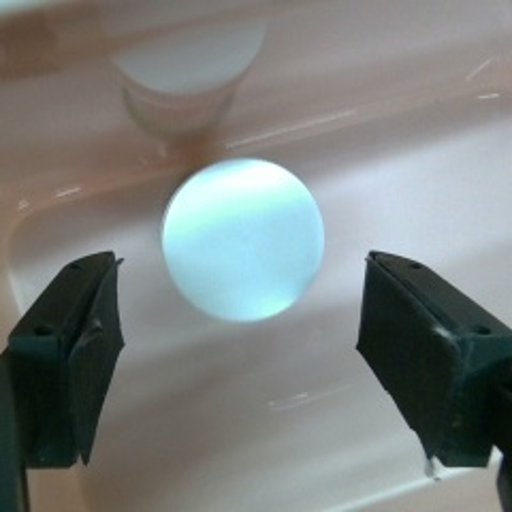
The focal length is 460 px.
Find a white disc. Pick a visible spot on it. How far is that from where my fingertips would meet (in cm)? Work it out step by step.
Where the fingertips would meet: at (235, 287), depth ≈ 11.4 cm
White disc: at (242, 237), depth ≈ 11.1 cm
Forward = object depth − fingertip depth = 11.1 − 11.4 = -0.3 cm
Right of the fingertips ≈ 0.1 cm
Down from the fingertips ≈ -1.2 cm
Straight-line distance = √(forward² + right² + down²) = √((-0.3)² + 0.1² + (-1.2)²) = 1.2 cm
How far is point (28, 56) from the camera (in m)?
0.152
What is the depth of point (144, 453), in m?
0.173
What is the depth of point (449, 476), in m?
0.185
